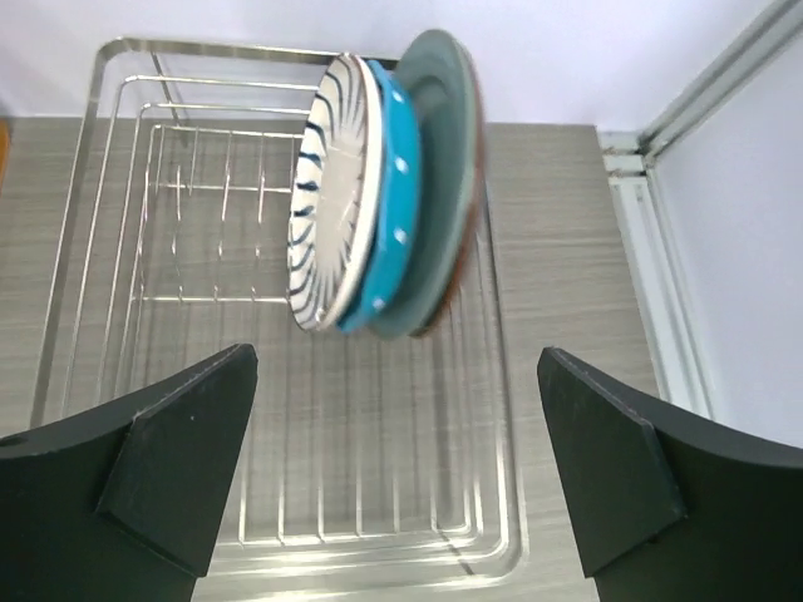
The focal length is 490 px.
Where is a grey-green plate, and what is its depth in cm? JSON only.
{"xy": [433, 69], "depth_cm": 31.8}
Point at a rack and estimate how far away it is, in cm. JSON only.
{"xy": [378, 479], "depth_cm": 41.8}
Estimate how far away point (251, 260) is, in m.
0.459
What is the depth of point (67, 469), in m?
0.068
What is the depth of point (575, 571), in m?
0.417
